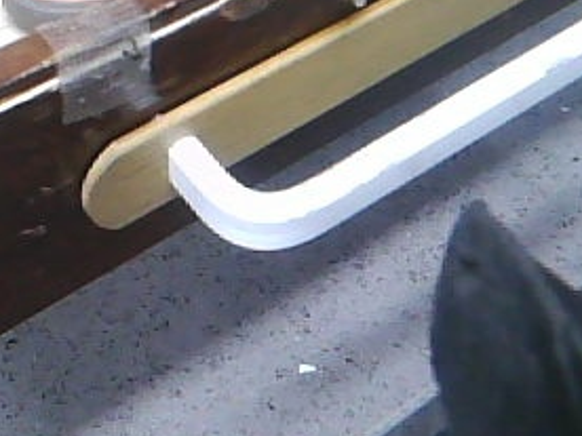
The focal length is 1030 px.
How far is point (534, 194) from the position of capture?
1.305 ft

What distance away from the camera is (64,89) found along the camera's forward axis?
0.619 feet

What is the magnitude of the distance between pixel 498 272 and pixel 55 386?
26.9 cm

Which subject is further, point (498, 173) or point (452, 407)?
point (498, 173)

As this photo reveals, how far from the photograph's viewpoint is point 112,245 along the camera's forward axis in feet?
0.781

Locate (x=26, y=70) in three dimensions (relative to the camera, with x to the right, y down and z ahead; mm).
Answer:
(-48, -26, 184)

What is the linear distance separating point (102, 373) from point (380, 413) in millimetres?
91

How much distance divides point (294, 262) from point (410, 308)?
0.043 metres

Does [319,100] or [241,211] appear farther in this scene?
[319,100]

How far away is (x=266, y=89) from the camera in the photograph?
223 millimetres

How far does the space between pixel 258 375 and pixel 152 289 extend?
0.160ft

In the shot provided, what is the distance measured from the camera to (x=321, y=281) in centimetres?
37.5

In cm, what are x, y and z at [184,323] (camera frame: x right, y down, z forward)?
(-3.7, 3.6, 36.4)

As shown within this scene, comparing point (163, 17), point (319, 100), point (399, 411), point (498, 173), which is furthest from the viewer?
point (498, 173)

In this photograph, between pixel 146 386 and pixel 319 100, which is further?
pixel 146 386

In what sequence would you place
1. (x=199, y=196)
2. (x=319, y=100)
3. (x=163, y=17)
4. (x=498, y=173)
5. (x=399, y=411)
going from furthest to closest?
(x=498, y=173) > (x=399, y=411) > (x=319, y=100) > (x=199, y=196) > (x=163, y=17)

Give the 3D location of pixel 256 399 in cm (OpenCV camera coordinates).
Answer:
(-1.2, 5.8, 34.9)

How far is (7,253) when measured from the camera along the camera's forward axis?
215mm

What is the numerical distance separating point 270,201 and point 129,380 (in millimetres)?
159

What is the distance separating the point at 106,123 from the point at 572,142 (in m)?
0.254

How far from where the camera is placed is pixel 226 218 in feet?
0.697

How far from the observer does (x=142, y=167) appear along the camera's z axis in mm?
216

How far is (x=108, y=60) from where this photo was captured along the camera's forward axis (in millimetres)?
190
